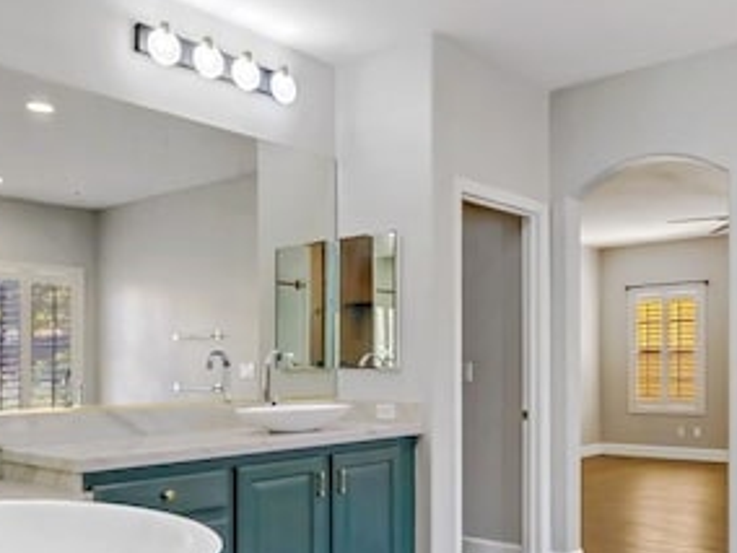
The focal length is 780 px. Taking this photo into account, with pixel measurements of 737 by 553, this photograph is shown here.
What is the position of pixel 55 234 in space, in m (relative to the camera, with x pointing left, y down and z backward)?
(1.11, -0.13, -3.03)

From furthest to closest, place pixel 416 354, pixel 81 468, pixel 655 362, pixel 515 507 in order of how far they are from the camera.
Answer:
pixel 655 362 > pixel 515 507 > pixel 416 354 > pixel 81 468

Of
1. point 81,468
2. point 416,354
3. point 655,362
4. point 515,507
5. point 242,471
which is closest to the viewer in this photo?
point 81,468

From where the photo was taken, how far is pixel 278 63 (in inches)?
153

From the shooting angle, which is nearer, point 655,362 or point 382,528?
point 382,528

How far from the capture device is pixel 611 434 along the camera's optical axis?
961 centimetres

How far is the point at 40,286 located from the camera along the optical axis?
9.75 ft

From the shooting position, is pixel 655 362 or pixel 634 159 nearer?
pixel 634 159

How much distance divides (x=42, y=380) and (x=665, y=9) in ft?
9.62

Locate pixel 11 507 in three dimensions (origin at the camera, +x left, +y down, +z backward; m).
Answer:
(0.55, 0.37, -1.26)

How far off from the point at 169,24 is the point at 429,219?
133 centimetres

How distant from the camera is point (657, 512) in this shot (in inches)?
229

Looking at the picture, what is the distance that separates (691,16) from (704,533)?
3397 mm

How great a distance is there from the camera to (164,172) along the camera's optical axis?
3392 millimetres

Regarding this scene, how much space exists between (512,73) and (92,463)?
9.50ft

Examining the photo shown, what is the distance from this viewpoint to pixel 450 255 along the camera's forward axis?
12.3ft

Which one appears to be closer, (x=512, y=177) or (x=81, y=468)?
(x=81, y=468)

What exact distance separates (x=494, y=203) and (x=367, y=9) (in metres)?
1.18

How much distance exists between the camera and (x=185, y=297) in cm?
340

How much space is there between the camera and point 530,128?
14.3 feet

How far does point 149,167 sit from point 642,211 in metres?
5.47

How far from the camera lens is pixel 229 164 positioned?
3648 millimetres

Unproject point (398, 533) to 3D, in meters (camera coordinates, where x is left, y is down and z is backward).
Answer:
(-0.14, 1.18, -3.48)
